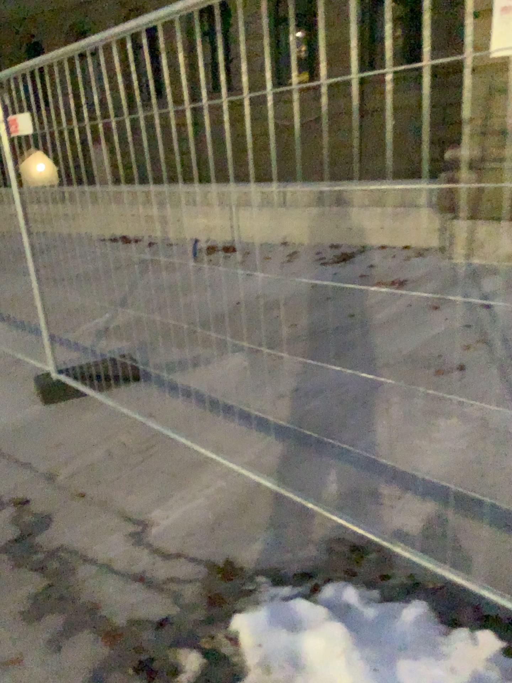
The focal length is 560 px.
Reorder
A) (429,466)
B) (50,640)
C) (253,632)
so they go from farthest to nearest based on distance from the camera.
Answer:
(429,466) → (50,640) → (253,632)

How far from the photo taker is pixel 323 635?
163 cm

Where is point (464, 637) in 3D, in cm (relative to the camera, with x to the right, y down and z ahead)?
(58, 85, 157)

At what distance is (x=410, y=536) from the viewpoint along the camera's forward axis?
2.11m

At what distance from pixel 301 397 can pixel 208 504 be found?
1148 mm

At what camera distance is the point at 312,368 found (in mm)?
3893

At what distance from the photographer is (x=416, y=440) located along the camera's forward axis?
2.88m

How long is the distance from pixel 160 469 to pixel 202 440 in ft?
1.06

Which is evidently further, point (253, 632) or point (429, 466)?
point (429, 466)

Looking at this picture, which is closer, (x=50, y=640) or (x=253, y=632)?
(x=253, y=632)

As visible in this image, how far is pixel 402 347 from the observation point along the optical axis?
414 cm

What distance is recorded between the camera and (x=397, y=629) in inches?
64.0

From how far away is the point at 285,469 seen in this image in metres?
2.67

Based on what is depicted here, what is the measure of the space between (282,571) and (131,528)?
71 centimetres

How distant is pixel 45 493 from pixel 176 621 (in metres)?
1.11

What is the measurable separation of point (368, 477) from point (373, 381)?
1.12 metres

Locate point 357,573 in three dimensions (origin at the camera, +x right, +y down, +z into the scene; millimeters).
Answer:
(360, 842, 1971)

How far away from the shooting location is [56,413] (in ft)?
11.5

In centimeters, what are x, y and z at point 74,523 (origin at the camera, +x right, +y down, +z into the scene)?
(-78, 82, 242)

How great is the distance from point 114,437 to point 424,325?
2.67 m

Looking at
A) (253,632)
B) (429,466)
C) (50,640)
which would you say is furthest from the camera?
(429,466)

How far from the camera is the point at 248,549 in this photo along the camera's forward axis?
216 cm
